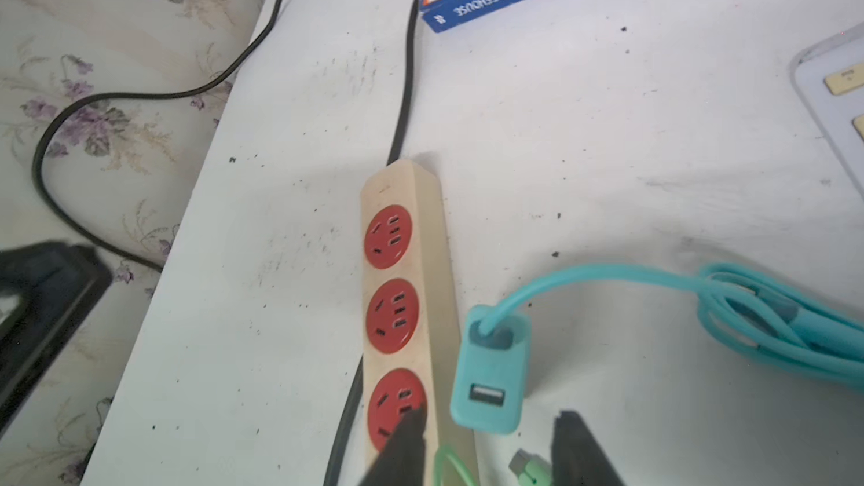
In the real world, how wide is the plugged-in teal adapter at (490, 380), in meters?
0.026 meters
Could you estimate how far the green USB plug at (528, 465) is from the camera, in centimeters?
17.4 centimeters
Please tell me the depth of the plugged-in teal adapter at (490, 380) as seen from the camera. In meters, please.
0.143 meters
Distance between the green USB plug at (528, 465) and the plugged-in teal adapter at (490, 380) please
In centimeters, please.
6.0 centimeters
